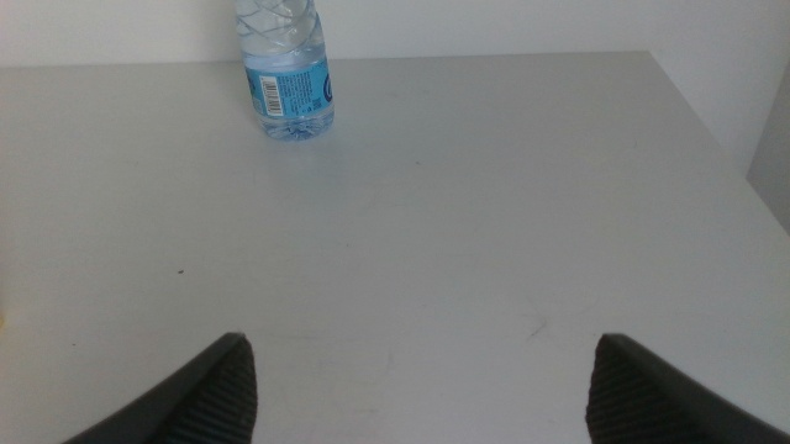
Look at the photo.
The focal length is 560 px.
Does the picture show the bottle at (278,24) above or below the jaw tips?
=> Above.
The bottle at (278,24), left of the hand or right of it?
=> Left.
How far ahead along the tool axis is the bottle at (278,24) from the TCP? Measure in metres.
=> 0.336 m.
